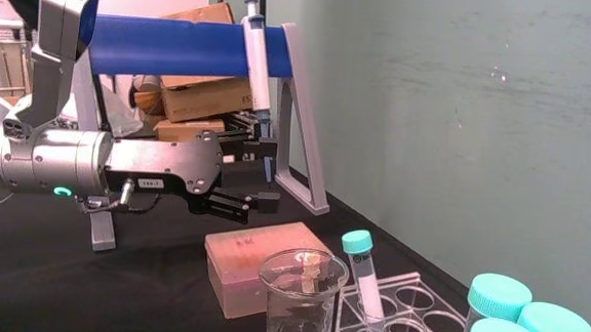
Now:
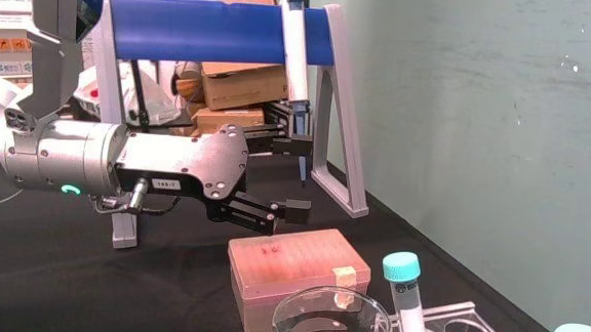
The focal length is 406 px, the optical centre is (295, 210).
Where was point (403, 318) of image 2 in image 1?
[361, 285]
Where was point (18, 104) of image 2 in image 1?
[17, 114]
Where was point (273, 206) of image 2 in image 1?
[247, 198]
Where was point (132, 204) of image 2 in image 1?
[122, 201]
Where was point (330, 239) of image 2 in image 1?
[297, 230]
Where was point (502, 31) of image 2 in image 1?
[441, 44]
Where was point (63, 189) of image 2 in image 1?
[55, 191]
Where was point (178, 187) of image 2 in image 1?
[161, 185]
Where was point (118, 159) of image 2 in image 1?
[106, 162]
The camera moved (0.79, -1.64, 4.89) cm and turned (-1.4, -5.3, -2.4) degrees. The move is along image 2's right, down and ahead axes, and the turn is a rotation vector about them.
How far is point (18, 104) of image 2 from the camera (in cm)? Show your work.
In image 1: (17, 114)
Lens distortion: small
Without the rotation = (17, 114) rotated by (1.4, 5.3, 2.4) degrees = (72, 99)
Disparity in x = 72 - 18 = 54 px
Pixels from centre = 72 - 295 = -223 px
Depth = (focal length * move right - pixels from centre * move ahead) / disparity = (406 * 0.79 - (-223) * 4.89) / 54 = (320.74 - (-1090.47)) / 54 = 1411.21 / 54 = 26.1 cm
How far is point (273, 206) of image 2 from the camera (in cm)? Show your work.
In image 1: (247, 198)
Lens distortion: small
Without the rotation = (247, 198) rotated by (1.4, 5.3, 2.4) degrees = (285, 187)
Disparity in y = 187 - 206 = -19 px
Pixels from centre = 187 - 210 = -23 px
Depth = (focal length * move down - pixels from centre * move ahead) / disparity = (406 * (-1.64) - (-23) * 4.89) / (-19) = (-665.84 - (-112.47)) / (-19) = -553.37 / (-19) = 29.1 cm
